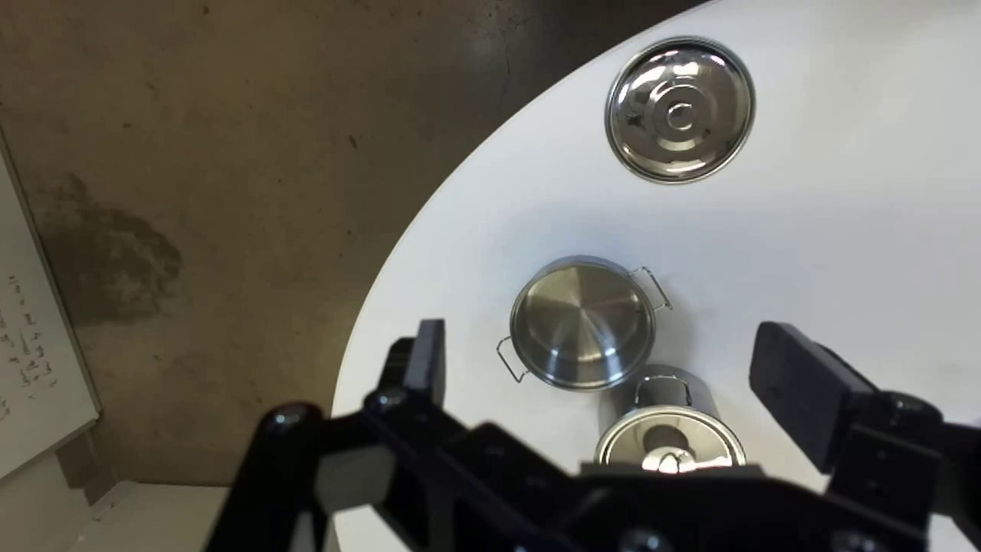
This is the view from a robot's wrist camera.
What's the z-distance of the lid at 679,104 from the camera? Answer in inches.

14.2

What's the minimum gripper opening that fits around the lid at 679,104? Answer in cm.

9.0

